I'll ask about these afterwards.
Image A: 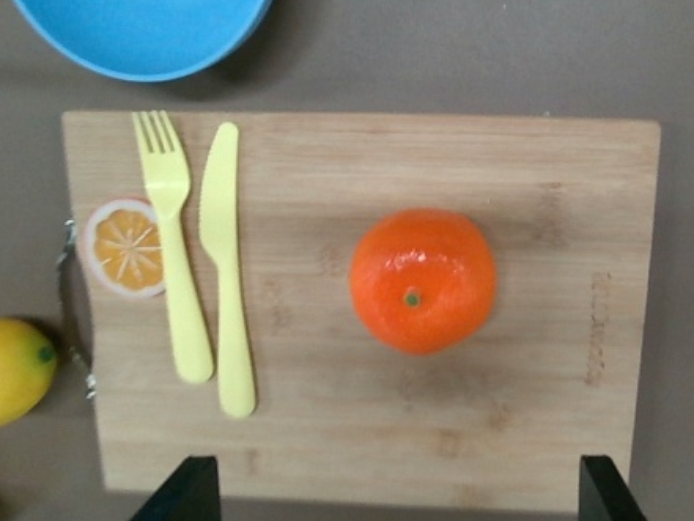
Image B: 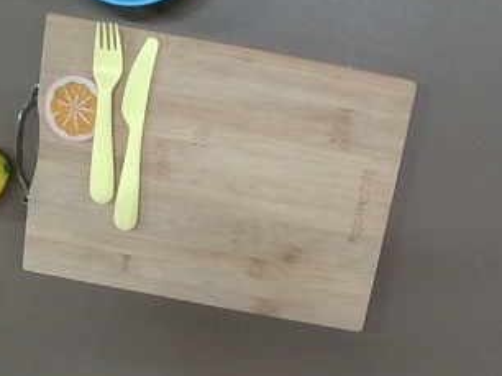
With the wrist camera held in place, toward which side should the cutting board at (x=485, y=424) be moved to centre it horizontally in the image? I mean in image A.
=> left
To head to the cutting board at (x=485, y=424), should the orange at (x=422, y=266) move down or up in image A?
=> down
